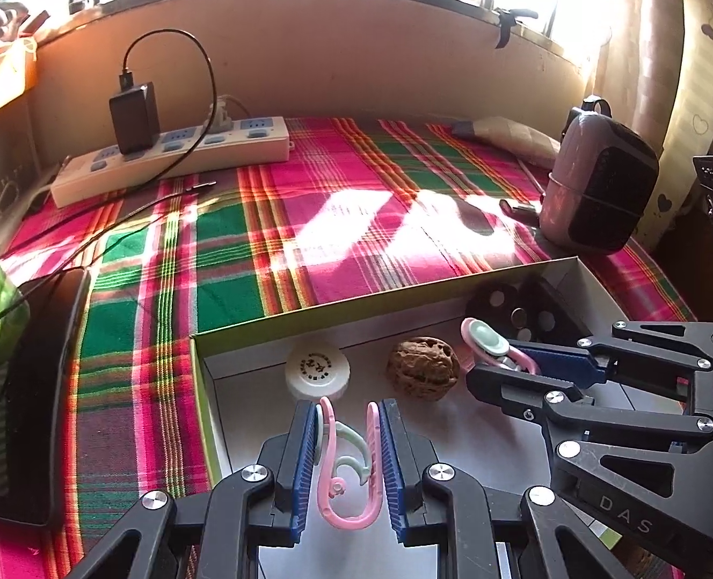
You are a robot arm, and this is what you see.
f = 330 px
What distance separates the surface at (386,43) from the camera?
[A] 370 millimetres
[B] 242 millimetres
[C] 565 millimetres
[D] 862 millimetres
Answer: [A] 370 millimetres
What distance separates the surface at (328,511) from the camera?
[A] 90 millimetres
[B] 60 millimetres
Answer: [A] 90 millimetres
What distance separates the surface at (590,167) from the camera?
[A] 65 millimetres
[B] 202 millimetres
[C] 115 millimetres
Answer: [B] 202 millimetres
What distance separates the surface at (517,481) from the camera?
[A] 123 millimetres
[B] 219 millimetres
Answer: [A] 123 millimetres
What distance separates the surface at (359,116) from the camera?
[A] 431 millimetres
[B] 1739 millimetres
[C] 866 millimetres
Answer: [A] 431 millimetres
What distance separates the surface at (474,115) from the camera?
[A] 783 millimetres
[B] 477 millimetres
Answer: [B] 477 millimetres
